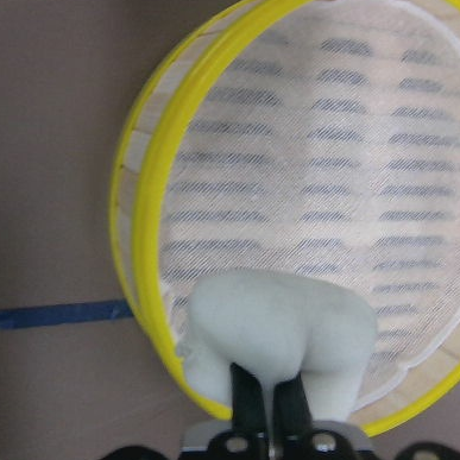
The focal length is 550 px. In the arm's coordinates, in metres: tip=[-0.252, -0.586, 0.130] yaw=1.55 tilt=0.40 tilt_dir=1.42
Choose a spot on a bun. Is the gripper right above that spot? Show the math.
Bun: pixel (277, 339)
Going straight down, the gripper lands at: (160, 292)
Offset right in the image ~ -0.001 m
Offset up in the image ~ 0.024 m, ignoring height (the point only appears below the landing spot because of the viewpoint)
Image right, in the arm's axes = (cos(yaw), sin(yaw)) = (cos(1.55), sin(1.55)) = (0.021, 1.000)
Image up, in the arm's axes = (-sin(yaw), cos(yaw)) = (-1.000, 0.021)
Move = offset right * image right + offset up * image up = -0.001 * (0.021, 1.000) + 0.024 * (-1.000, 0.021) = (-0.024, 0.000) m
New position = tip + move = (-0.252, -0.586) + (-0.024, 0.000) = (-0.276, -0.586) m
Length of the move = sqrt((-0.024)**2 + 0.000**2) = 0.024 m
Lined up (within 0.02 m)? 0.024 >= 0.02, so no
